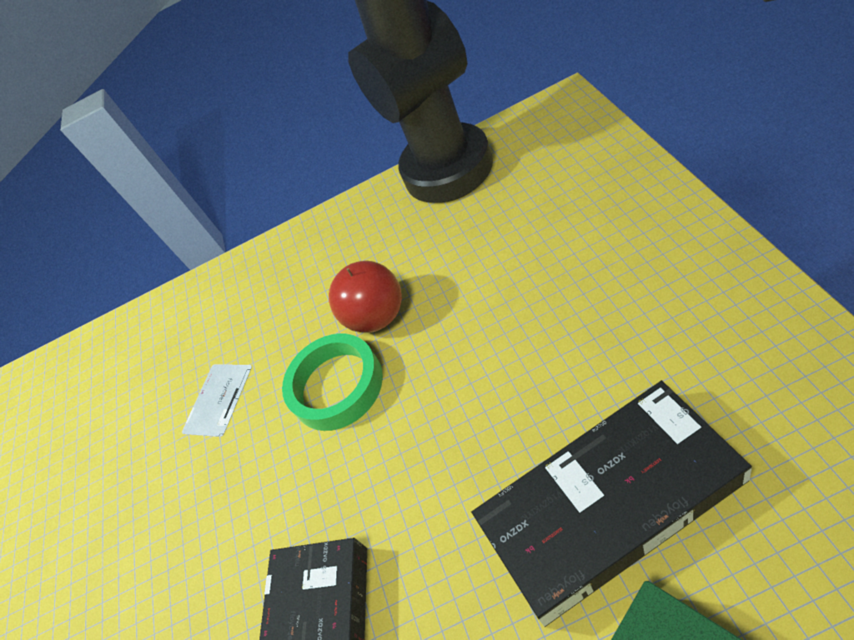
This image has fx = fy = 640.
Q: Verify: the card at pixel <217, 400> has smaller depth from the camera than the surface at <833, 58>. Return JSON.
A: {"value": true}
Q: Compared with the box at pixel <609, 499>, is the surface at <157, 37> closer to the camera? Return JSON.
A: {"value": false}
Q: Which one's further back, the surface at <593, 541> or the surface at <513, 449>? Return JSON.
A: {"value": "surface at <513, 449>"}
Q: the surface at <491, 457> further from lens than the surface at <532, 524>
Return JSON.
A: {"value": true}
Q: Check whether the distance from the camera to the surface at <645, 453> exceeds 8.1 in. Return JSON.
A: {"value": true}
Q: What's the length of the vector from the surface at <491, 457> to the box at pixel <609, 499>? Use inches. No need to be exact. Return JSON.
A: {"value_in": 4}
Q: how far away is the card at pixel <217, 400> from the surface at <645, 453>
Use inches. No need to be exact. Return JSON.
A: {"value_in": 17}
